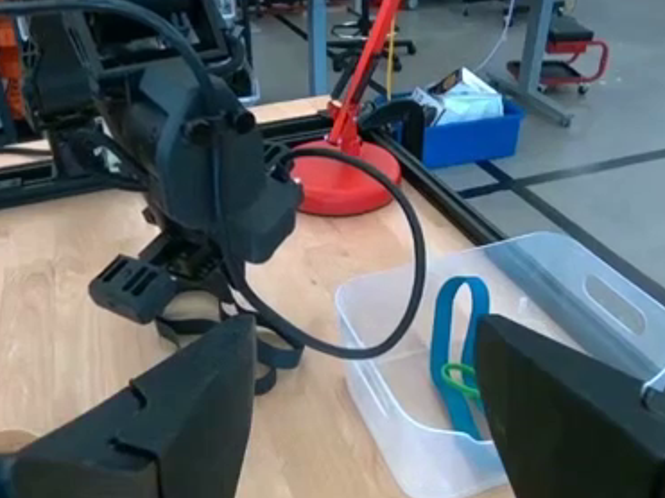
Of the spot at column 97, row 153 and the spot at column 194, row 464, the one nearer the lens is the spot at column 194, row 464.
The z-distance from the camera to the spot at column 117, row 412 is 2.6 inches.
The estimated depth of the spot at column 232, row 409 from the camera is 3.4 inches.
From the camera's viewpoint, the farther of the spot at column 293, row 459 and the spot at column 332, row 172 is the spot at column 332, row 172.
The estimated depth of the spot at column 409, row 319 from the camera is 15.5 inches.
distance from the spot at column 117, row 412 to the spot at column 332, row 172 is roughly 23.2 inches
